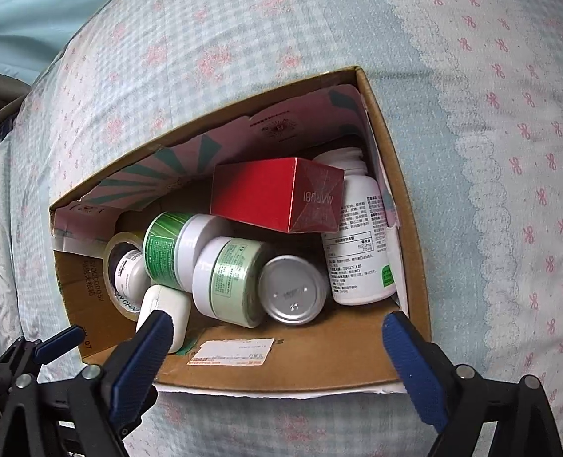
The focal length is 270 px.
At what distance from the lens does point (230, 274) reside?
0.591 feet

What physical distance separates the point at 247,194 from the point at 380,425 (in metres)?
0.243

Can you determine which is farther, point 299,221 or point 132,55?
point 132,55

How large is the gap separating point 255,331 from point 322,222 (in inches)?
4.24

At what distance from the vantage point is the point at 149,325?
9.7cm

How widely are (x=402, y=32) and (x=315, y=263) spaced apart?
226mm

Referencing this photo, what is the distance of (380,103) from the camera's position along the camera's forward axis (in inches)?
7.90

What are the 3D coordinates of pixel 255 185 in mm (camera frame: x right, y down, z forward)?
(-16, -27, 167)

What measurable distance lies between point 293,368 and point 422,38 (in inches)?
11.35

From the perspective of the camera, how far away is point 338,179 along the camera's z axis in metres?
0.160

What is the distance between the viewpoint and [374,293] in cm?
16.6

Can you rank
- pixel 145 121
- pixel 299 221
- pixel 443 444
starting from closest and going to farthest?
pixel 443 444
pixel 299 221
pixel 145 121

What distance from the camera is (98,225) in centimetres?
26.3

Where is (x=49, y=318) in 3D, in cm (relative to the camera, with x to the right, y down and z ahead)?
(-49.7, 18.6, 40.1)

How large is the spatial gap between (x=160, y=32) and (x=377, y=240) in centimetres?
37.6

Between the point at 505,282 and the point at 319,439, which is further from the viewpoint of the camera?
the point at 319,439

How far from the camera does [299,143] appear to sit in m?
0.198

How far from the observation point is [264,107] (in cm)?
14.3

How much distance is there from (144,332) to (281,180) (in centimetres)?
10.2

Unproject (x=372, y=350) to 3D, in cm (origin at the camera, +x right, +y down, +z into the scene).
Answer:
(5.4, 7.2, 14.3)

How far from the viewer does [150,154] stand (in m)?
0.169

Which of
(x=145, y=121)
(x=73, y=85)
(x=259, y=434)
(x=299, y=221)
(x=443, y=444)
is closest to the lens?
(x=443, y=444)

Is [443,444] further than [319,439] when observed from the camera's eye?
No
